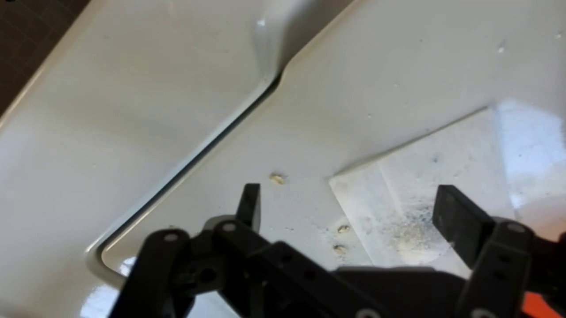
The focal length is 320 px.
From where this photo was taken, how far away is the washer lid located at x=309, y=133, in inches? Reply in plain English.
Looking through the camera, the washer lid located at x=309, y=133 is about 7.1 inches away.

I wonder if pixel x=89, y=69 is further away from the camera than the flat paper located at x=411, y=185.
no

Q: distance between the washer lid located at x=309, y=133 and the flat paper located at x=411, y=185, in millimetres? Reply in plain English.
Going straight from the washer lid located at x=309, y=133 to the flat paper located at x=411, y=185 covers 73 millimetres.

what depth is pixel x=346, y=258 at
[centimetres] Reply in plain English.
The depth of pixel x=346, y=258 is 22.7 centimetres.

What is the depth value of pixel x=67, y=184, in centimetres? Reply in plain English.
In this image, the depth of pixel x=67, y=184 is roughly 18.7 centimetres.

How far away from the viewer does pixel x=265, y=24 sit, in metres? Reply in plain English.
The depth of pixel x=265, y=24 is 0.155 metres.

